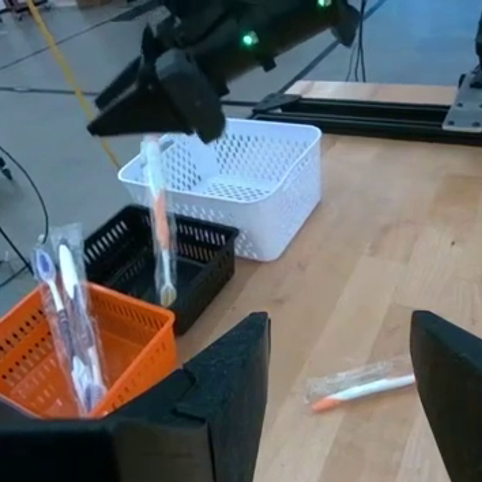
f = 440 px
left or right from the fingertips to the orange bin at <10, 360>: left
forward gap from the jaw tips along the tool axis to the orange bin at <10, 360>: 0.226 metres
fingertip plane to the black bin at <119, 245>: 0.355 metres
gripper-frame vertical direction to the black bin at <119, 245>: down
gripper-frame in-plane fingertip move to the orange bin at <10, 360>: 0.259 metres to the left / 0.164 metres down
